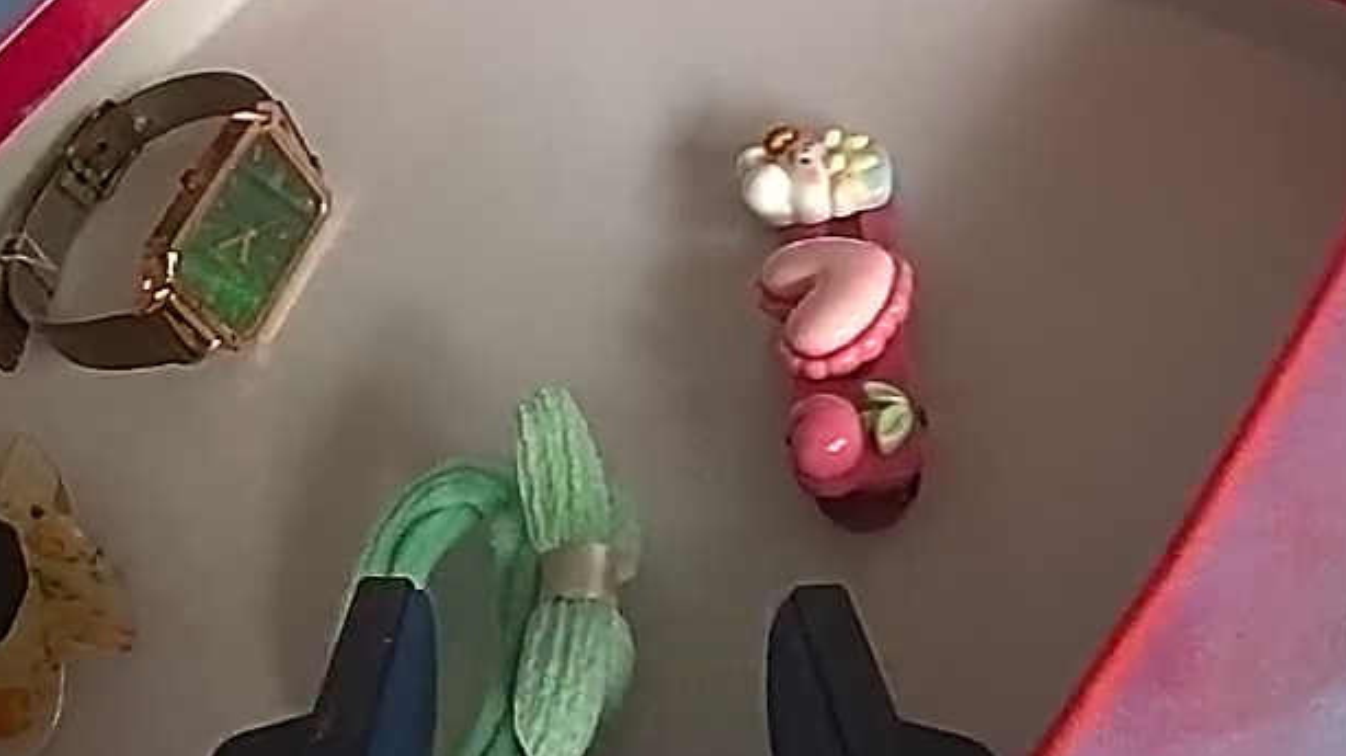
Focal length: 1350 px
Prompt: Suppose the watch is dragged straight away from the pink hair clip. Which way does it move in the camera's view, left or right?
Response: Left.

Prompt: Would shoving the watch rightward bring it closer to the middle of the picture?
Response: Yes.

